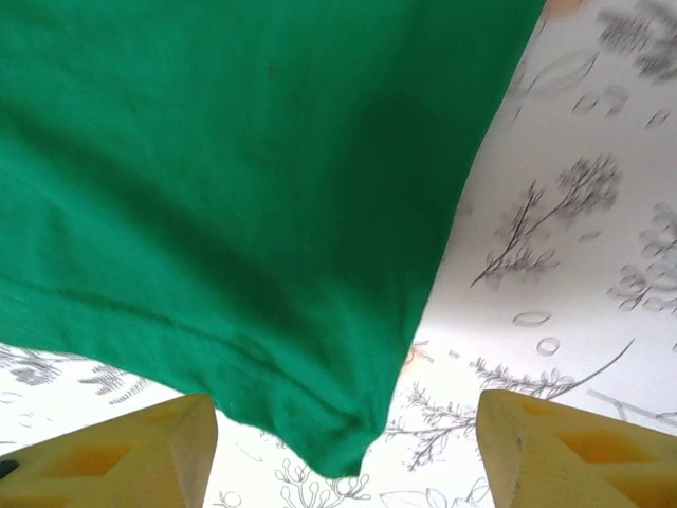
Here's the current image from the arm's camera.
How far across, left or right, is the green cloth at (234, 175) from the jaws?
35 millimeters left
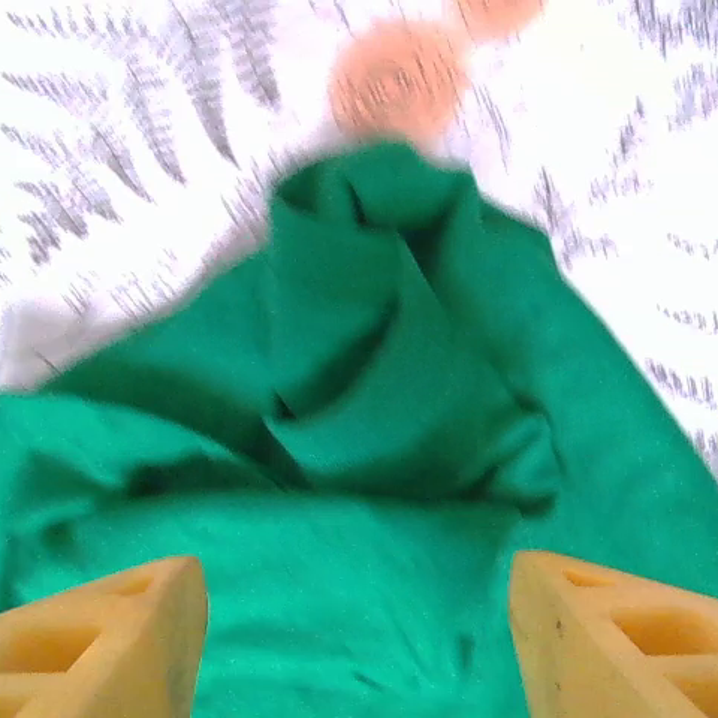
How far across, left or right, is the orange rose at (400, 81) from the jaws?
15 millimeters right
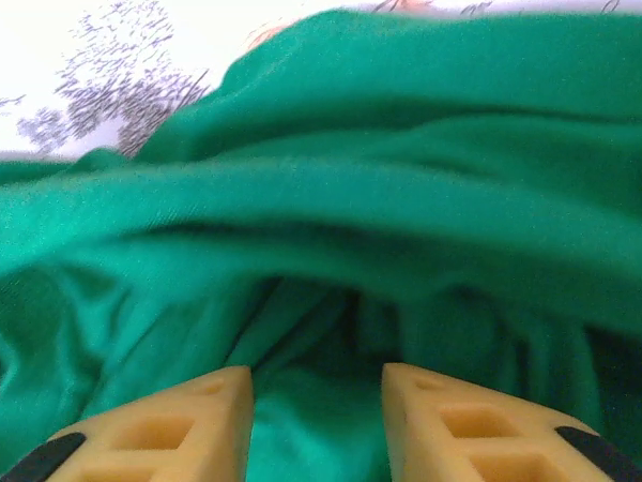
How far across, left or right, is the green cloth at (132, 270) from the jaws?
45 millimeters left
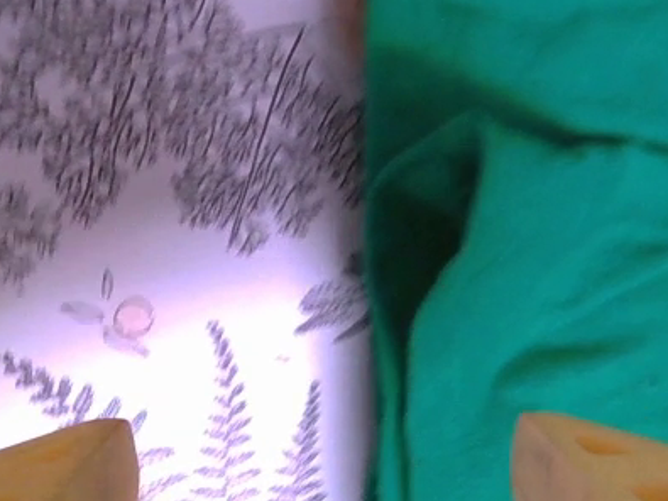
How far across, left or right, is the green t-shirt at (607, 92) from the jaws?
73 millimeters right
